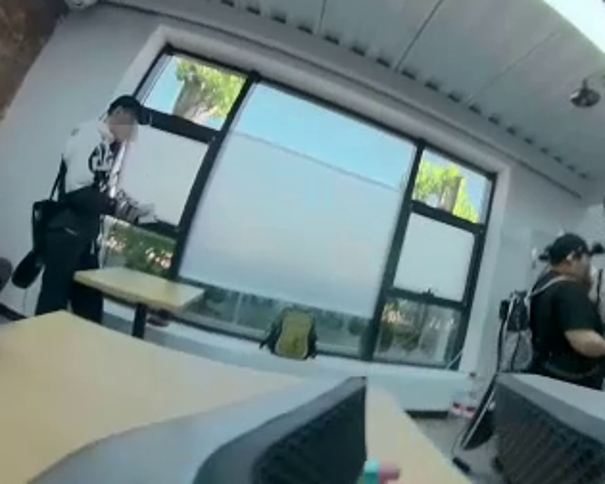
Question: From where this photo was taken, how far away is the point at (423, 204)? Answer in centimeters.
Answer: Roughly 258.0 cm

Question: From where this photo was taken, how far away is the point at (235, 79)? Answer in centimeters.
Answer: Roughly 262.7 cm

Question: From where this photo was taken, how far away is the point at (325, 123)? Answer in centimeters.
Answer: Roughly 263.9 cm

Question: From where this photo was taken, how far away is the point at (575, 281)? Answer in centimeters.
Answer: Roughly 91.6 cm

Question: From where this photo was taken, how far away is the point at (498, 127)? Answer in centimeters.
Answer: Roughly 223.8 cm

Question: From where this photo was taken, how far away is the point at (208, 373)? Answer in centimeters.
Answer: Roughly 77.9 cm

